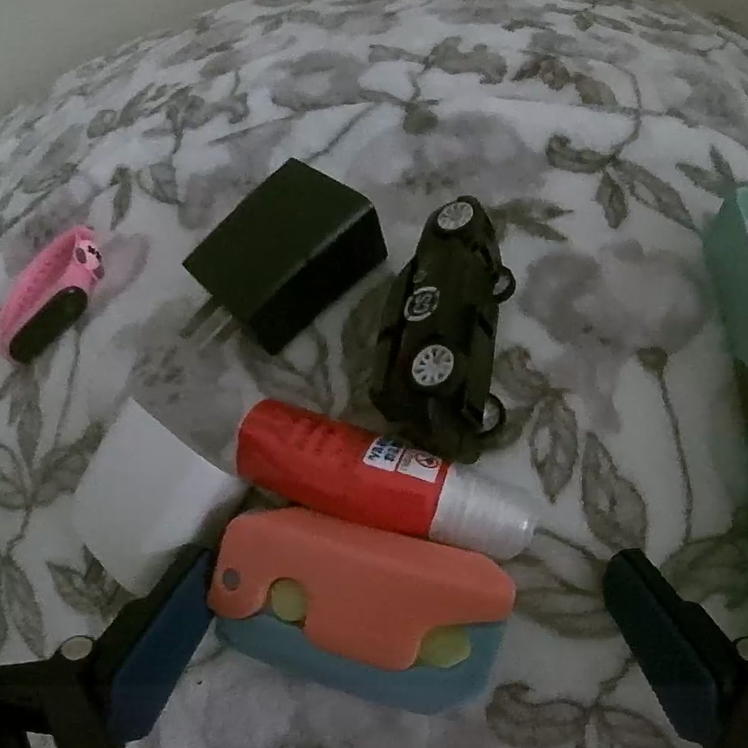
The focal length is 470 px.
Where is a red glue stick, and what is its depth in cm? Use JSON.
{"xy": [349, 473], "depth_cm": 10.7}
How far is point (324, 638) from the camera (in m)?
0.096
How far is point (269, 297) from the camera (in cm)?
12.1
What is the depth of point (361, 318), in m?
0.145
